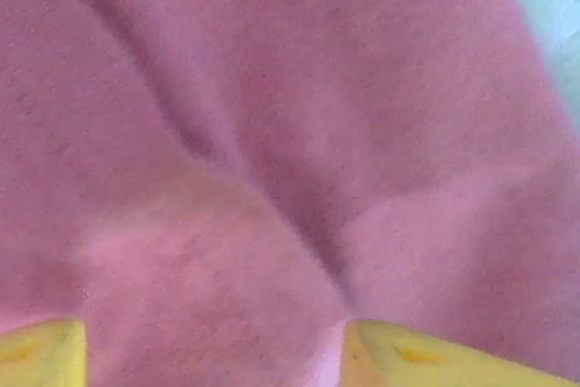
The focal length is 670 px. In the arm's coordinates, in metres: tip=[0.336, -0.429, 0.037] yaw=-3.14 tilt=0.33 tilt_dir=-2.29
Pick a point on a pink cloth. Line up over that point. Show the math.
Pink cloth: at (100, 9)
Going straight down, the gripper lands at: (192, 256)
Offset right in the picture ≈ -0.013 m
Offset up in the picture ≈ 0.042 m
Picture right, in the arm's axes = (cos(yaw), sin(yaw)) = (cos(-3.14), sin(-3.14)) = (-1.000, -0.002)
Picture up, in the arm's axes = (-sin(yaw), cos(yaw)) = (0.002, -1.000)
Move = offset right × picture right + offset up × picture up = -0.013 × (-1.000, -0.002) + 0.042 × (0.002, -1.000) = (0.013, -0.042) m
New position = tip + move = (0.336, -0.429) + (0.013, -0.042) = (0.349, -0.471) m
Length of the move = √(0.013² + (-0.042)²) = 0.044 m
Already lined up (within 0.02 m)? 0.044 ≥ 0.02, so no
